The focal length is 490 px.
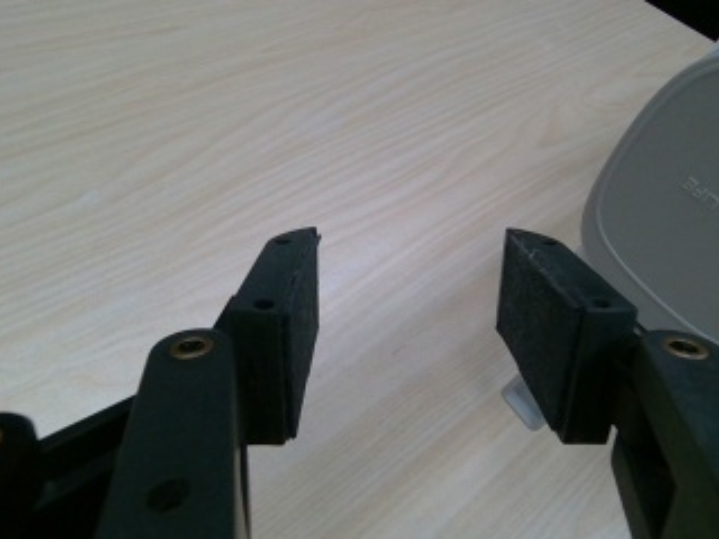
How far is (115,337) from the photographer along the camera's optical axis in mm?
234

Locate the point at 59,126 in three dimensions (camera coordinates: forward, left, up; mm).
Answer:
(306, 184, 88)

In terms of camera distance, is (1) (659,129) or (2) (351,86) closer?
(1) (659,129)

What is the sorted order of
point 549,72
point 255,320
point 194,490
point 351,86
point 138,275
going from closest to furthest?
point 194,490, point 255,320, point 138,275, point 351,86, point 549,72

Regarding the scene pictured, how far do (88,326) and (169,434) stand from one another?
203 millimetres

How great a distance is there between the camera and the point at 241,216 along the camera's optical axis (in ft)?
0.928

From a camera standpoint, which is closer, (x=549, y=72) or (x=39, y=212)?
(x=39, y=212)

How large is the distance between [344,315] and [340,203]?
0.077 meters

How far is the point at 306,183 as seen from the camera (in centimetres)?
30.3

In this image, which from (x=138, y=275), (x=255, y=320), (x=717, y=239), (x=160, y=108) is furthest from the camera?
(x=160, y=108)

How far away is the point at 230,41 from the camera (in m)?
0.376

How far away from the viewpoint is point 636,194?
14.2cm

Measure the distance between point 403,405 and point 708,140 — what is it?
0.162 m

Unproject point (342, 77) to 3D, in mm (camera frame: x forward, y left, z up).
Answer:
(367, 12, 144)

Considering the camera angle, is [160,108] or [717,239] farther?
[160,108]

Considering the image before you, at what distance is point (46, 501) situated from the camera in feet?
0.215

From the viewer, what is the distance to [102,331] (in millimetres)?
235

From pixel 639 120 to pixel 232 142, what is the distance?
9.61 inches

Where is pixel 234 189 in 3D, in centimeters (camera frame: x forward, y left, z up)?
(29.3, 7.4, 4.7)

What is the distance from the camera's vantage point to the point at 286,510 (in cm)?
20.0

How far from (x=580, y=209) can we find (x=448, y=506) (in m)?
0.210

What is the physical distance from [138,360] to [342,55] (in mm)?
277

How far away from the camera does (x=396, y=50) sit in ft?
1.300
